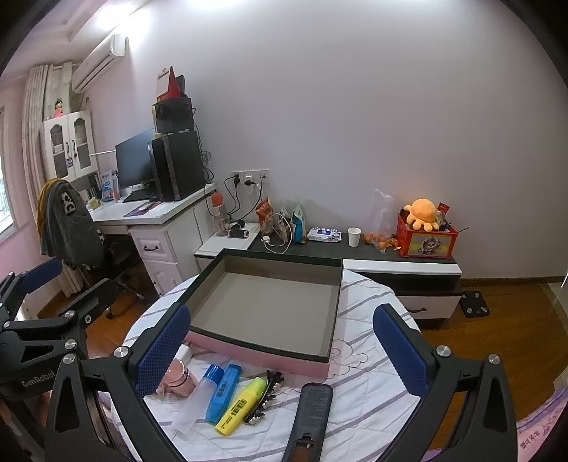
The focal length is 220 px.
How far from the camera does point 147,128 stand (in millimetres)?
1261

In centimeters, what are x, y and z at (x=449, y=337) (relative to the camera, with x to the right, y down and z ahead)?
(100.1, 55.5, 92.0)

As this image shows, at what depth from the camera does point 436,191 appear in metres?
0.999

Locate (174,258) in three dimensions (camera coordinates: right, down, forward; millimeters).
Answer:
(-541, 78, 1028)

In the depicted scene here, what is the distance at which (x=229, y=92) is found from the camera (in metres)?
1.039

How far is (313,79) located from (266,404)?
129.0 centimetres

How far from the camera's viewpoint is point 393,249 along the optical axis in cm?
109.0

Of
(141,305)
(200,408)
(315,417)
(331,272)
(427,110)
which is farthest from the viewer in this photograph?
(141,305)

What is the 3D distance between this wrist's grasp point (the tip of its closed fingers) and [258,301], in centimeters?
31.4

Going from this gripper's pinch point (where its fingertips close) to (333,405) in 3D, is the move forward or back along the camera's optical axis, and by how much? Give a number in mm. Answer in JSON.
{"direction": "forward", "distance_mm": 101}

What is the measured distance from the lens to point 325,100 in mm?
954

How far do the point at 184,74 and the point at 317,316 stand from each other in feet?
5.123

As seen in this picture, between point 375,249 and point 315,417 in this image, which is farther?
point 375,249

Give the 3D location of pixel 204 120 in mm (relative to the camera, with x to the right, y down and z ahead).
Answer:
(-477, -770, 1160)

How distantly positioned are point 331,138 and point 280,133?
0.280 meters

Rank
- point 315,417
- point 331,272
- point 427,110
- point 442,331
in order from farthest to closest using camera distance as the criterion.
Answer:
point 442,331, point 427,110, point 331,272, point 315,417

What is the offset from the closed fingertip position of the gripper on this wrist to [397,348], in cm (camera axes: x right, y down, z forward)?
(5.0, 1.0, -5.1)

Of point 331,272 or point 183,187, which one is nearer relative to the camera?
point 331,272

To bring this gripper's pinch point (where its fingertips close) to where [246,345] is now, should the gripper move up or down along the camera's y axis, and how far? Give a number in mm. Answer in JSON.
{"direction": "down", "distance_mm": 108}

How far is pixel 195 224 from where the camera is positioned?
1178 mm

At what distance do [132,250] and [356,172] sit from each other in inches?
62.37

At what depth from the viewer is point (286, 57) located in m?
0.873

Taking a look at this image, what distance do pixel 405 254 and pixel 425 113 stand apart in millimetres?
784

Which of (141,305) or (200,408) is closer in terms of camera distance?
(200,408)

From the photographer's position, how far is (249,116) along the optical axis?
1.092m

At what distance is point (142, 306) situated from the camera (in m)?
1.384

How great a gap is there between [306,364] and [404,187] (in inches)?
44.59
